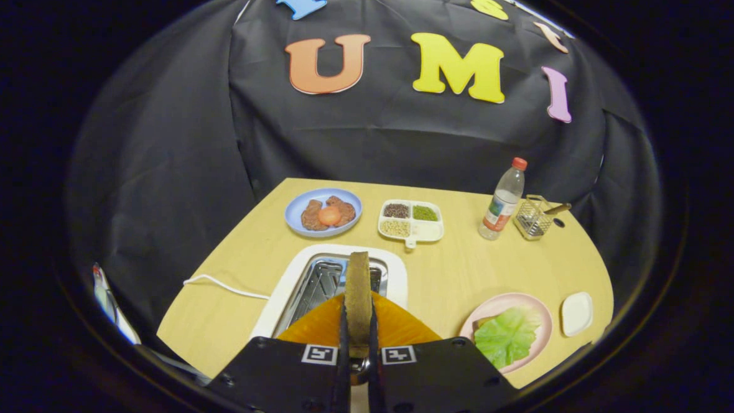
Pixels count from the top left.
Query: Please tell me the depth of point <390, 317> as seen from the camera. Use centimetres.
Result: 10.1 centimetres
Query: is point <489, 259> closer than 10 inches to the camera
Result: no
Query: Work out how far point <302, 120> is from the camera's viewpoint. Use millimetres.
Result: 651 millimetres
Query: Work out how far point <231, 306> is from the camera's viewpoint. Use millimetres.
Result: 255 millimetres
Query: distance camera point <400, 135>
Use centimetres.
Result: 67.1 centimetres
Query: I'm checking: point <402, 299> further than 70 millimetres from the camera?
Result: yes
